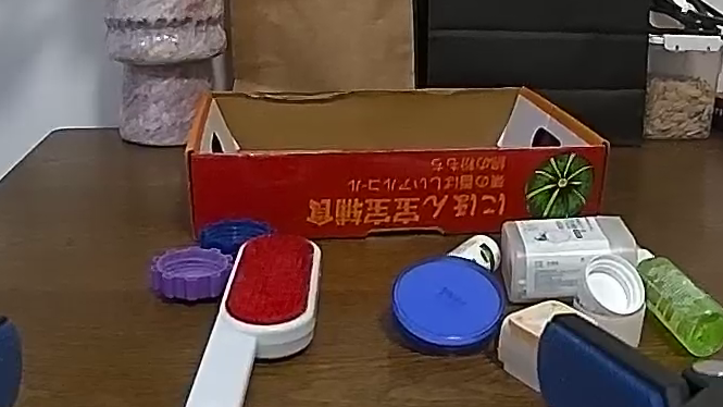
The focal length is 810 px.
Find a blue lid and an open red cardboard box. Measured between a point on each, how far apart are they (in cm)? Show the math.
Blue lid: pixel (445, 305), depth ≈ 45.1 cm
Open red cardboard box: pixel (395, 199), depth ≈ 60.3 cm
Gap across the image ≈ 4.7 cm
Depth gap = 60.3 − 45.1 = 15.2 cm
Distance = √(gap across the image² + depth gap²) = √(4.7² + 15.2²) = 15.9 cm
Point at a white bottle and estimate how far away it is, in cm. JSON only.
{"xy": [562, 254], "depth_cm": 48.0}
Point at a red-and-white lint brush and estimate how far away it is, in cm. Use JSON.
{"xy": [254, 320], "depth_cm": 43.3}
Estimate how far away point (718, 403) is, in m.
0.084
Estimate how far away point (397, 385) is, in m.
0.412
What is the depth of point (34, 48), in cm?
96.8
